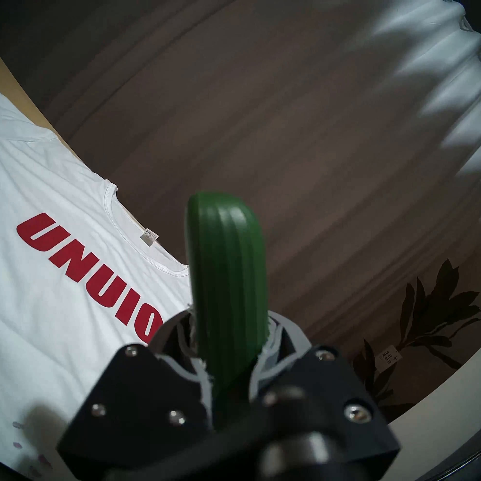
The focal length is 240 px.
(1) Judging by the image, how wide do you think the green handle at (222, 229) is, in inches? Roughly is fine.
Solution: 1 inch
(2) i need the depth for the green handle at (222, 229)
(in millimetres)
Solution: 81 millimetres
